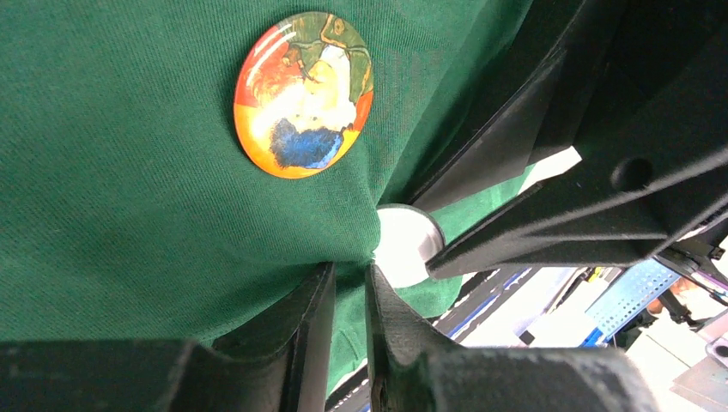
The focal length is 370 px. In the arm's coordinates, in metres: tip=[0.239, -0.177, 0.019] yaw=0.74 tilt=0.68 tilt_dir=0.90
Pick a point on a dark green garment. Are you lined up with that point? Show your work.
Dark green garment: pixel (160, 239)
Spot straight below the gripper: (350, 268)
Offset right in the image ~ -0.055 m
Offset up in the image ~ 0.048 m
Image right, in the arm's axes = (cos(yaw), sin(yaw)) = (cos(0.74), sin(0.74)) = (0.738, 0.674)
Image up, in the arm's axes = (-sin(yaw), cos(yaw)) = (-0.674, 0.738)
Move = offset right * image right + offset up * image up = -0.055 * (0.738, 0.674) + 0.048 * (-0.674, 0.738) = (-0.073, -0.002) m
Goal = tip + move = (0.239, -0.177) + (-0.073, -0.002) = (0.166, -0.179) m
Length of the move = sqrt((-0.073)**2 + (-0.002)**2) = 0.073 m
Lined up (within 0.02 m)? 0.073 >= 0.02, so no
